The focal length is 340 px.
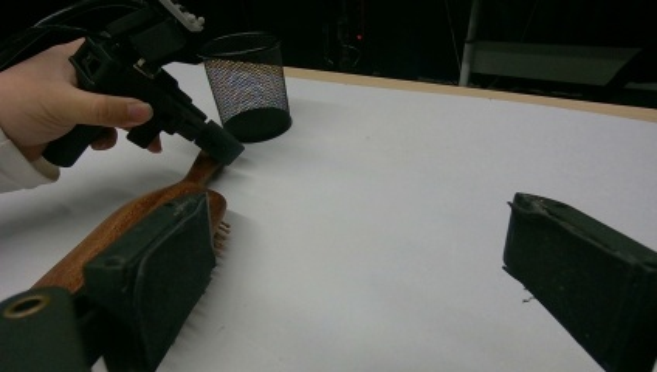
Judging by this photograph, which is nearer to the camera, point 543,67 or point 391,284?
point 391,284

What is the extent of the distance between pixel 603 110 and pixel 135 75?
0.470 m

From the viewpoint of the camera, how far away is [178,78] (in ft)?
1.945

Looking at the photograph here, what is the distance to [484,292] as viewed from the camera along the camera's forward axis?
0.200 m

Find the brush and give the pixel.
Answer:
[140, 213]

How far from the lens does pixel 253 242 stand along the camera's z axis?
251 mm

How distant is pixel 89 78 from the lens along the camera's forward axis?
231 mm

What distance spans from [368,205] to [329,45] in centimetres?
167.4

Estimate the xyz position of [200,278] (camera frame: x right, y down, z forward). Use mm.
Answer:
(-31, 22, 81)

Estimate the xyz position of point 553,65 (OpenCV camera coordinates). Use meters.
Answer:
(0.900, -0.476, 1.330)

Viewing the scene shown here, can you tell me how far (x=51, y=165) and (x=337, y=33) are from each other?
5.534 feet

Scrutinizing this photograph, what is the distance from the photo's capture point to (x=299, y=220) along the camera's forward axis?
10.45 inches

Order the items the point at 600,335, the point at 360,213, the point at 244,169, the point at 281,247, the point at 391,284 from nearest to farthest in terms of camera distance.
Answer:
the point at 600,335 → the point at 391,284 → the point at 281,247 → the point at 360,213 → the point at 244,169

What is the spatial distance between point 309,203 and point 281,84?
0.155m

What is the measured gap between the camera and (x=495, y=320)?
18.6 cm

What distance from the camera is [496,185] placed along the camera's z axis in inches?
11.04

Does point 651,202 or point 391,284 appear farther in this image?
point 651,202

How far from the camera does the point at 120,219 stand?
0.707ft
